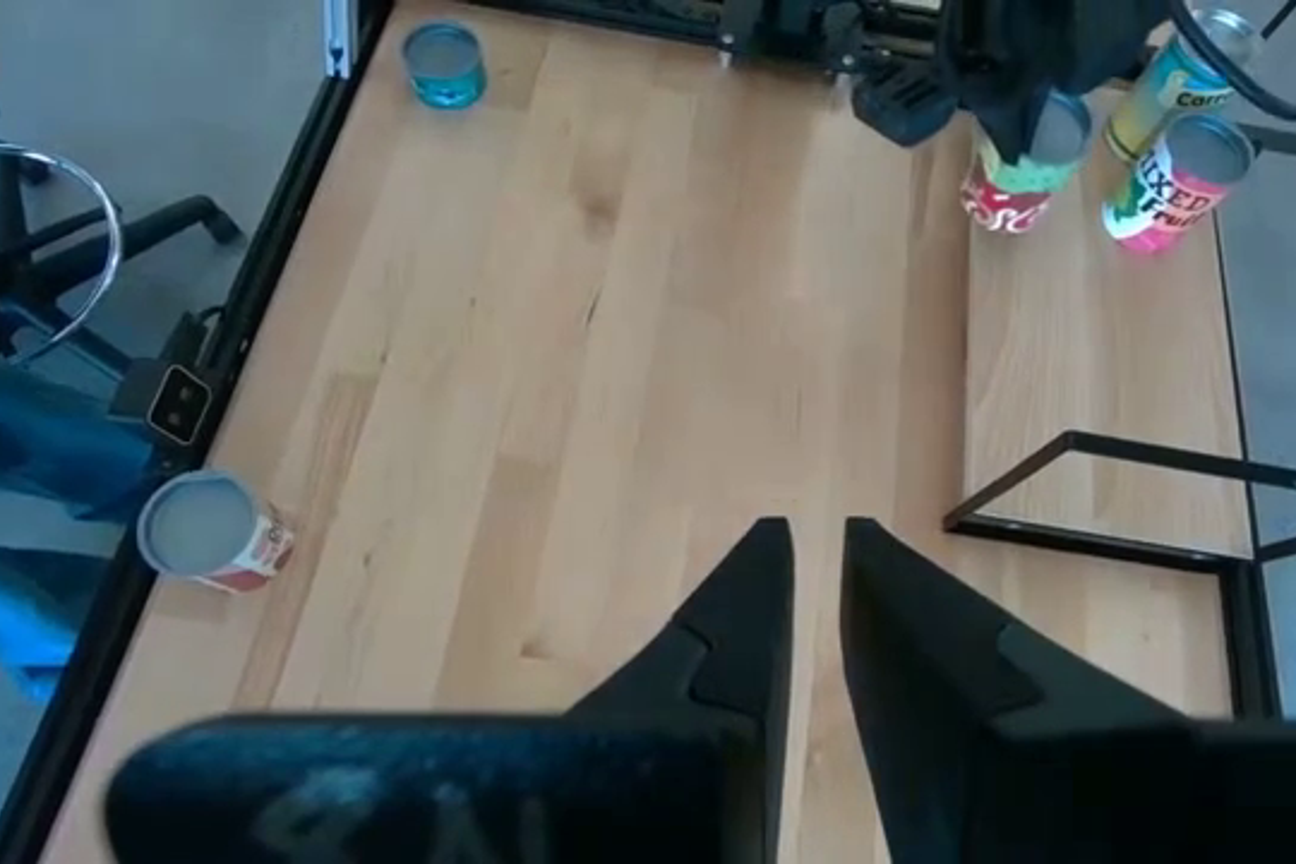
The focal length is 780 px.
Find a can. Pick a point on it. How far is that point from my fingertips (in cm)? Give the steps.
Where the fingertips would meet: at (800, 557), depth ≈ 10.9 cm
Can: at (1198, 159), depth ≈ 54.3 cm
Ahead = object depth − fingertip depth = 54.3 − 10.9 = 43.4 cm
Right of the fingertips ≈ 32.3 cm
Down from the fingertips ≈ -20.5 cm
Distance = √(ahead² + right² + down²) = √(43.4² + 32.3² + (-20.5)²) = 57.9 cm
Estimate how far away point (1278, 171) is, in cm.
188.8
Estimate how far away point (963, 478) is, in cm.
53.1
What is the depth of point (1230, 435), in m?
0.557
